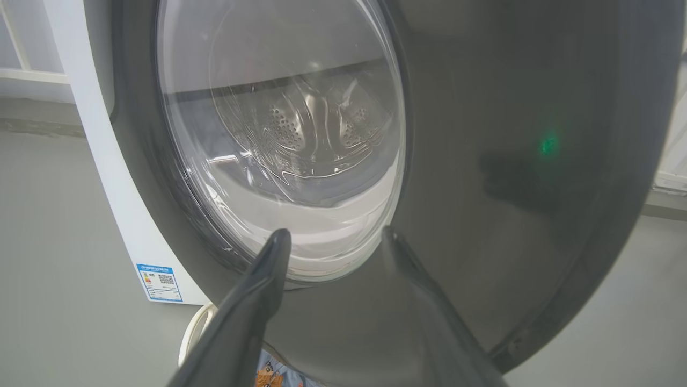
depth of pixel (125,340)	47.2 cm.
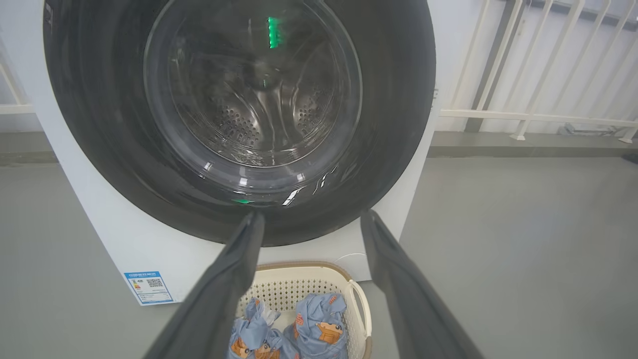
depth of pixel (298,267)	50.9 cm.
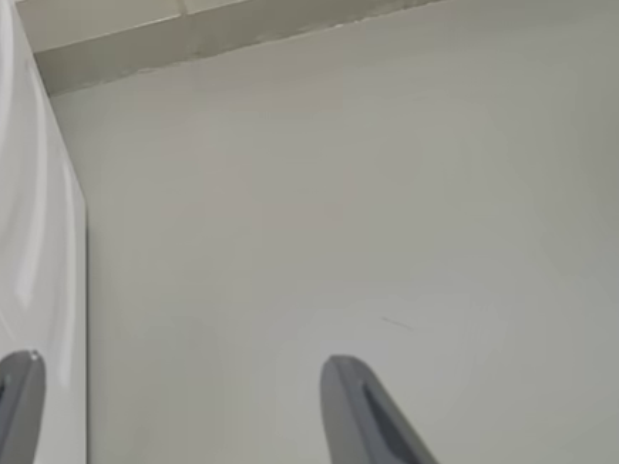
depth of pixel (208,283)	66.3 cm.
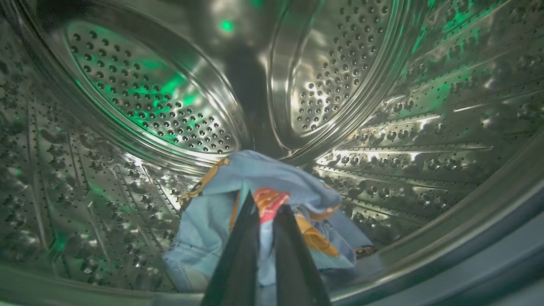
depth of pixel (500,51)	20.5 cm.
